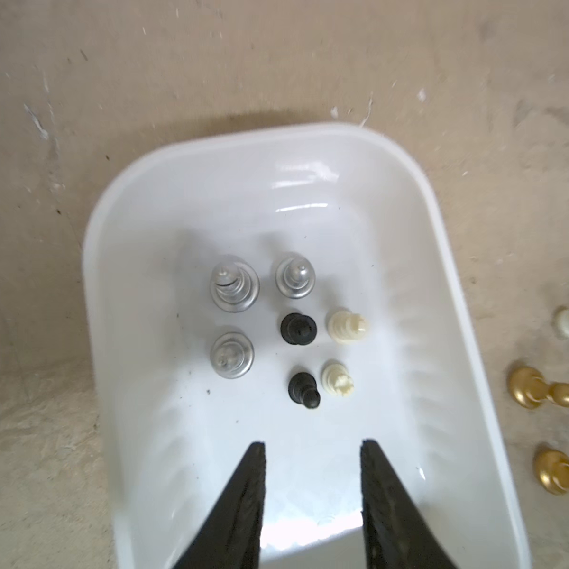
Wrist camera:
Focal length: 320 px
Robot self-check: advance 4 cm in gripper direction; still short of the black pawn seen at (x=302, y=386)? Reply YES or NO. YES
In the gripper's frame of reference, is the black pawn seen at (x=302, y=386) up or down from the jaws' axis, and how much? 4.7 cm down
